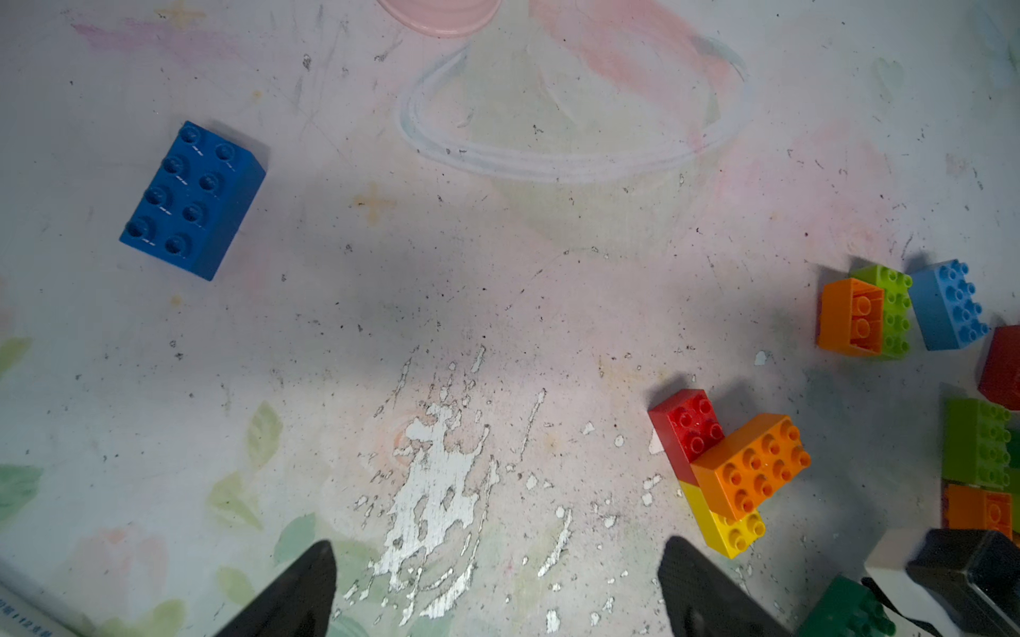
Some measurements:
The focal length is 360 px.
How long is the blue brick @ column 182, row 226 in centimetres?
6.3
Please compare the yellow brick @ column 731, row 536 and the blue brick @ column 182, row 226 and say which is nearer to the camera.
blue brick
